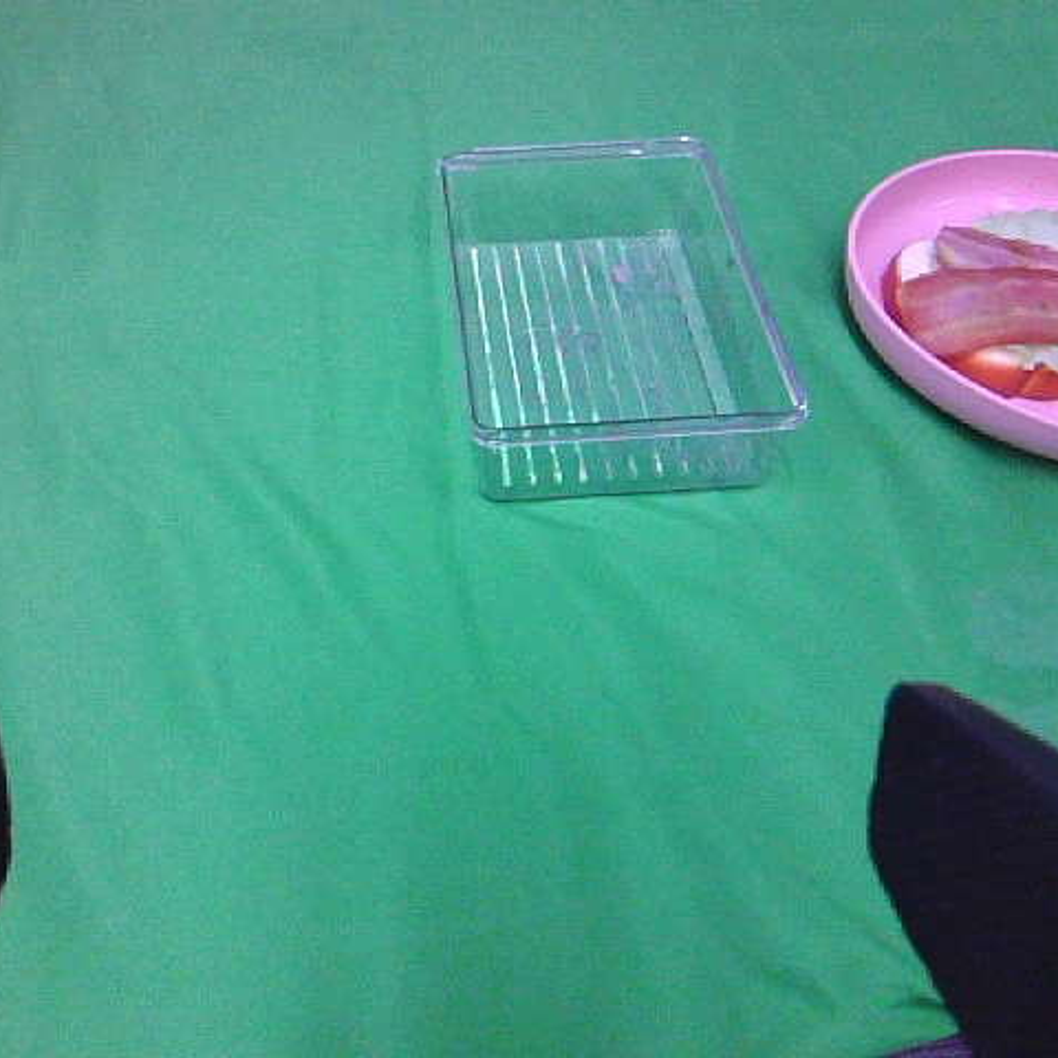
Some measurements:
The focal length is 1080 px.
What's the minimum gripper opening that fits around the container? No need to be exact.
140 mm
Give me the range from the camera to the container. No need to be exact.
510 mm
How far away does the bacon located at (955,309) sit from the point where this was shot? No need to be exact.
495 mm
